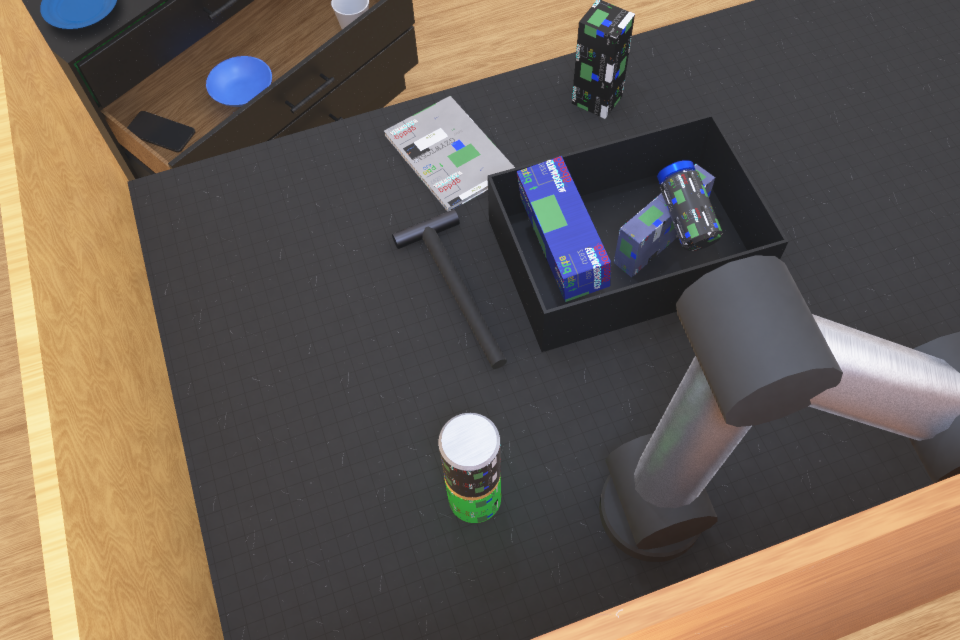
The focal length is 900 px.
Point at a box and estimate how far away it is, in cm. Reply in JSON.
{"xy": [602, 57], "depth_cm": 148.7}
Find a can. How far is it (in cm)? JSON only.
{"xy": [470, 454], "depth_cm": 107.1}
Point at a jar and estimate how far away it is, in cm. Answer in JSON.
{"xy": [689, 206], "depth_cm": 132.6}
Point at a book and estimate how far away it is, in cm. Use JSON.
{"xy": [448, 152], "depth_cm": 156.0}
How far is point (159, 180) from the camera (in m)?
1.563
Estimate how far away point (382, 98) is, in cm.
236.5
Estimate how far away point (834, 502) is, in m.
1.254
